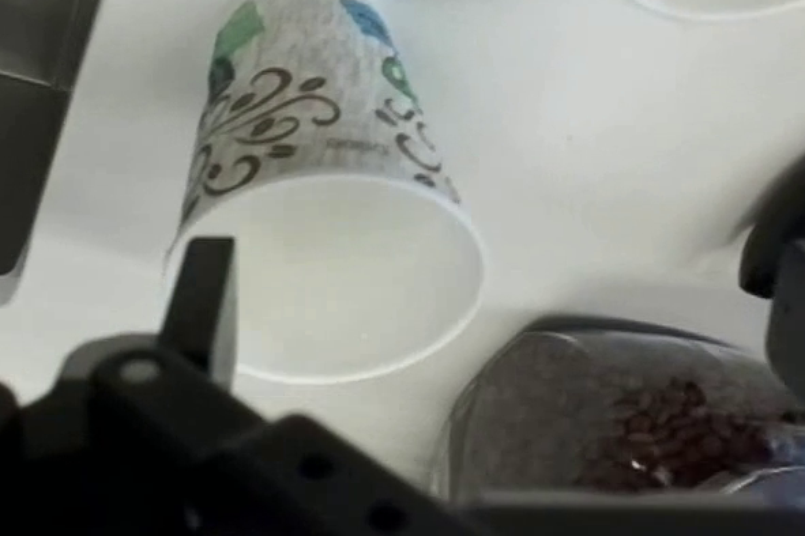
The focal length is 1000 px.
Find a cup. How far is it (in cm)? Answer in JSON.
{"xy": [320, 182], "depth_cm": 23.7}
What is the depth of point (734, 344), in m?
0.494
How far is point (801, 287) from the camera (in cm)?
14.9
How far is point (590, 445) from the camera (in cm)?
39.6
